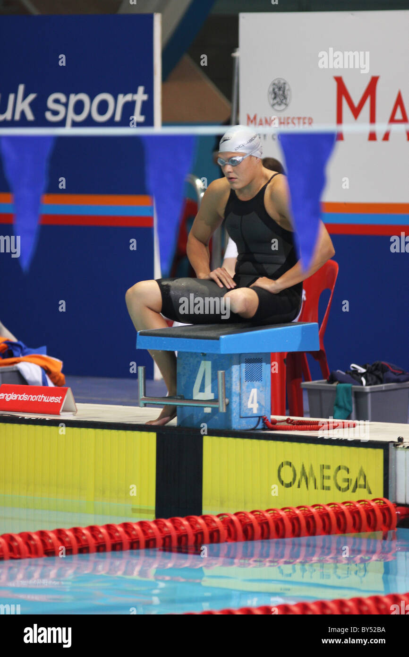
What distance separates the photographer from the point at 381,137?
45.8 feet

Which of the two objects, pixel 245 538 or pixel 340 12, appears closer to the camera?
pixel 245 538

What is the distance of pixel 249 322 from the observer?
27.9 feet

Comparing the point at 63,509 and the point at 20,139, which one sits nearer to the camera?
the point at 63,509

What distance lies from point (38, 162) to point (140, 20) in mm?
1731

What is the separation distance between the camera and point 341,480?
311 inches

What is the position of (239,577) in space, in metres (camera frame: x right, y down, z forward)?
(0.11, 0.75, 6.57)

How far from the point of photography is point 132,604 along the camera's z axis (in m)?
5.88

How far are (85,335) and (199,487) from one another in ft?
25.9

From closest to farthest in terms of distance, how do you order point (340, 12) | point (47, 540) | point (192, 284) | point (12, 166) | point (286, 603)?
point (286, 603) → point (47, 540) → point (192, 284) → point (340, 12) → point (12, 166)

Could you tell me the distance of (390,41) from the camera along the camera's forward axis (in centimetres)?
1393

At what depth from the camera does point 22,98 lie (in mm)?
16141

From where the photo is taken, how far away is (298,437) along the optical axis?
7.97 m

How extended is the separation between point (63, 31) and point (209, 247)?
1.90 metres

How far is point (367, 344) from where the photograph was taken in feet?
48.3

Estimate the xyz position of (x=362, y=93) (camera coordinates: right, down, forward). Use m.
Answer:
(1.02, -1.52, 14.12)

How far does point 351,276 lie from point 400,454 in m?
7.20

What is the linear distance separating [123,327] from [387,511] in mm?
8411

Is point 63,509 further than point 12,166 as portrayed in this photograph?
No

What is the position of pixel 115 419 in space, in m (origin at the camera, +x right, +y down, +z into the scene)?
(-0.36, 0.37, 8.89)

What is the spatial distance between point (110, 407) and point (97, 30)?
6.41 metres

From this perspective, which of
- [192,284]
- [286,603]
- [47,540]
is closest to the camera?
[286,603]

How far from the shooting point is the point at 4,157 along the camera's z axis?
54.6 feet
